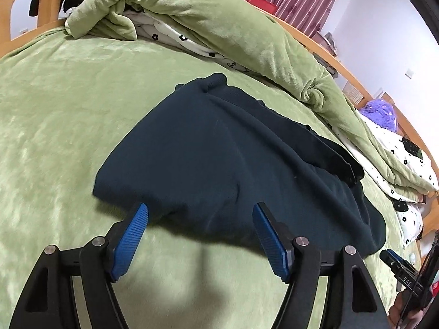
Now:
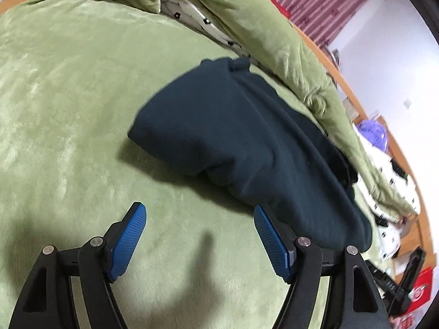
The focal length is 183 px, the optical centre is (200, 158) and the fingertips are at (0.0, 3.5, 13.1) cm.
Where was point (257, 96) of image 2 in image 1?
[233, 115]
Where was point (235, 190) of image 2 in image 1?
[198, 229]
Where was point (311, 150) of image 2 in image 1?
[298, 163]
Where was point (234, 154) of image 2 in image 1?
[184, 202]
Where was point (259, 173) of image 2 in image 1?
[221, 210]
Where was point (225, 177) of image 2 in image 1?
[185, 219]
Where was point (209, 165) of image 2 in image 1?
[165, 212]
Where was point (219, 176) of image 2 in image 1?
[180, 219]
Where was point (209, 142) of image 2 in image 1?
[157, 194]
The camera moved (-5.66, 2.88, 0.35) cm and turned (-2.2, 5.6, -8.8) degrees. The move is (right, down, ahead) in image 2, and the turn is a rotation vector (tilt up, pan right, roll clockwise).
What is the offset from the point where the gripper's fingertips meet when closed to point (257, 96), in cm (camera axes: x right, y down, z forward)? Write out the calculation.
Match in image 1: (233, 115)
Lens distortion: too large to triangulate
Estimated depth: about 25.3 cm
Right of the camera: about 8.5 cm
Down from the camera: about -9.3 cm
From the fingertips = (right, down, depth) - fingertips = (8.5, -9.3, 25.3) - (0.0, 3.5, 13.1) = (8.5, -12.8, 12.2) cm
Between the fingers? no
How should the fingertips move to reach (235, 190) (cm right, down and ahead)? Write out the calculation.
Match in image 1: (198, 229)
Lens distortion: small
With the camera's turn undone = (198, 229) rotated by (2.2, -5.6, 8.8) degrees = (170, 219)
Parallax in x = 170 - 235 = -65 px
Pixels from centre = 170 - 200 = -30 px
Depth = (focal length * move right - pixels from centre * move ahead) / parallax = (183 * (-5.66) - (-30) * 0.35) / (-65) = (-1035.78 - (-10.5)) / (-65) = -1025.28 / (-65) = 15.8 cm
Right of the camera = (x - centre x) * depth / focal length = (235 - 200) * 15.8 / 183 = 3.0 cm
Down from the camera = (y - centre y) * depth / focal length = (190 - 158) * 15.8 / 183 = 2.8 cm
From the fingertips = (right, down, depth) - fingertips = (3.0, 2.8, 15.8) - (0.0, 3.5, 13.1) = (3.0, -0.7, 2.7) cm
Between the fingers? no
